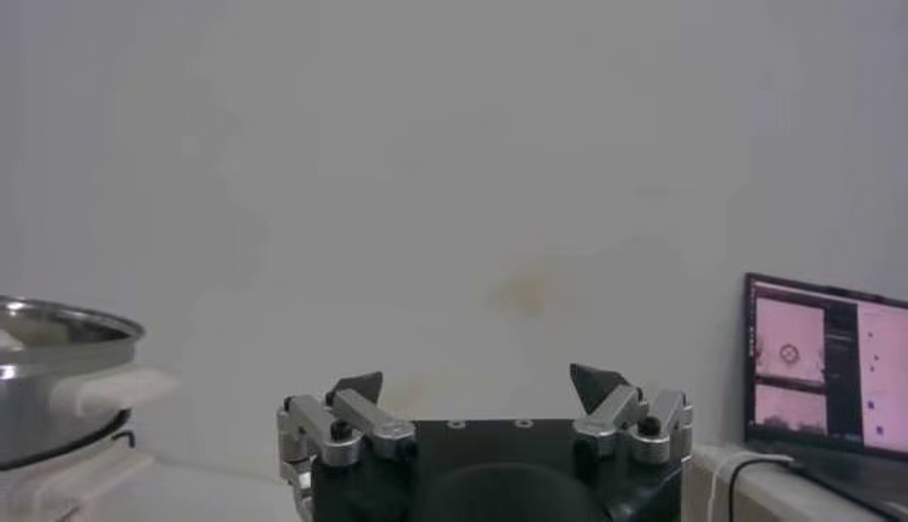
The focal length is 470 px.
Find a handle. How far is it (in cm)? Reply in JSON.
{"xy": [105, 392], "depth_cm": 31.2}
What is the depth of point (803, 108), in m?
0.746
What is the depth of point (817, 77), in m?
0.750
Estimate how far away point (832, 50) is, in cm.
75.4
